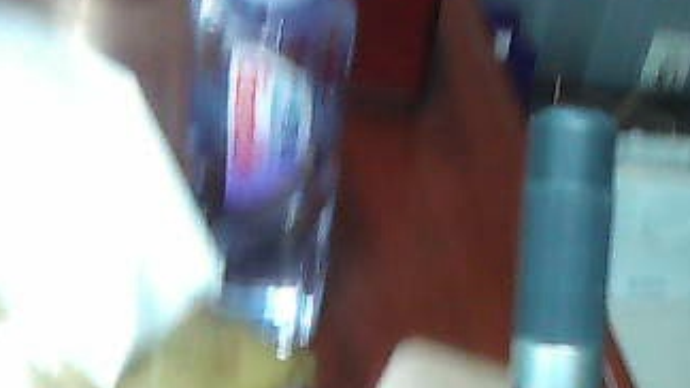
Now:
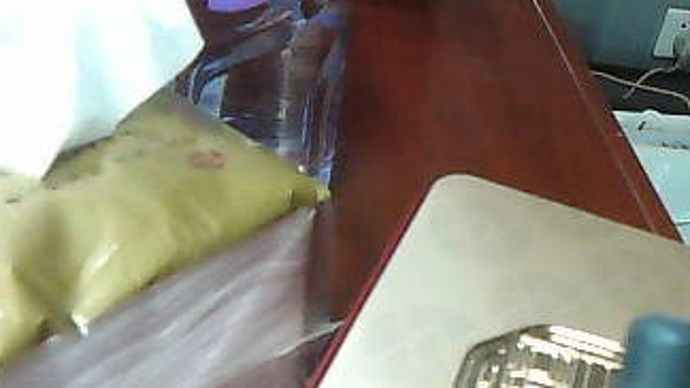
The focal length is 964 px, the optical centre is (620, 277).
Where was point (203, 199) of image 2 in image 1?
[225, 383]
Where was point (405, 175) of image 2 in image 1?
[384, 291]
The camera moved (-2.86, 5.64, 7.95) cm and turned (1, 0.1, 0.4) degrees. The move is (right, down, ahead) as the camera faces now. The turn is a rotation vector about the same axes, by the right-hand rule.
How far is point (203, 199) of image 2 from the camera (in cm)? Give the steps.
Match in image 1: (225, 383)
Lens distortion: small
With the camera's turn undone = (225, 383) rotated by (-1, -0.1, -0.4) degrees = (223, 403)
Disparity in y = 403 − 199 = 204 px
Pixels from centre = 403 − 277 = 126 px
Depth = (focal length × move down − pixels from centre × move ahead) / disparity = (964 × 5.64 − 126 × 7.95) / 204 = (5436.96 − 1001.7) / 204 = 4435.26 / 204 = 21.7 cm
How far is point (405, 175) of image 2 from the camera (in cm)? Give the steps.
Match in image 1: (384, 291)
Lens distortion: small
With the camera's turn undone = (384, 291) rotated by (-1, -0.1, -0.4) degrees = (382, 309)
Disparity in y = 309 − 175 = 134 px
Pixels from centre = 309 − 277 = 32 px
Depth = (focal length × move down − pixels from centre × move ahead) / disparity = (964 × 5.64 − 32 × 7.95) / 134 = (5436.96 − 254.4) / 134 = 5182.56 / 134 = 38.7 cm
